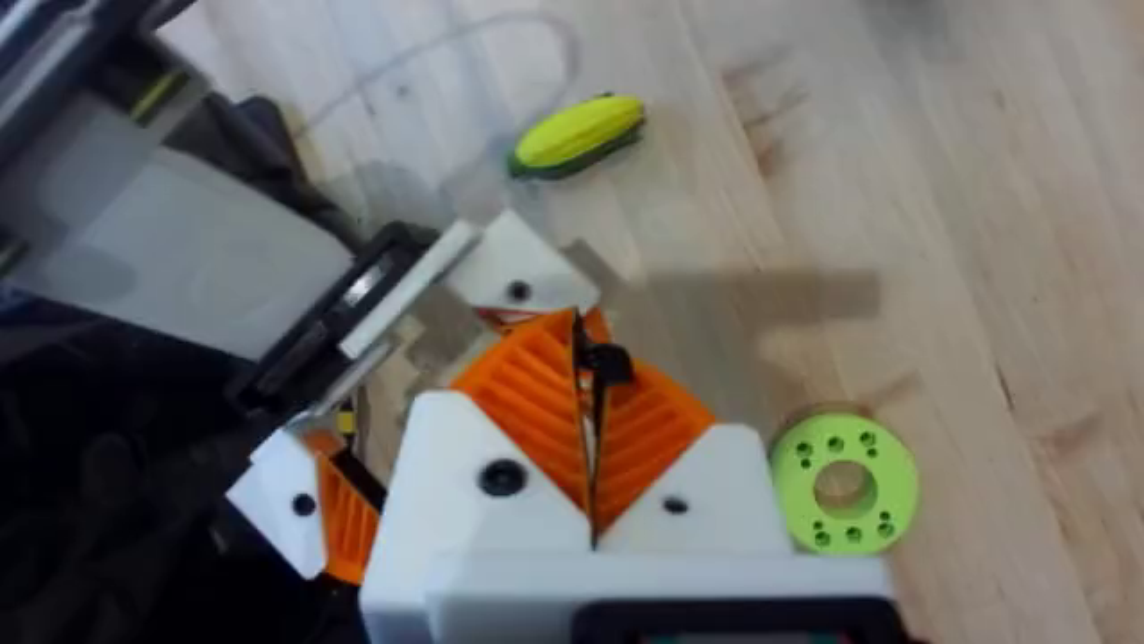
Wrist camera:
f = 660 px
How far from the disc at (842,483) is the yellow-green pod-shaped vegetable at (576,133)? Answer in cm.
Just about 27.9 cm.

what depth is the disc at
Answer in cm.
Its depth is about 41.9 cm.

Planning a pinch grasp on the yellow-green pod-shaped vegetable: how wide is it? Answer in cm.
Probably around 3.9 cm.

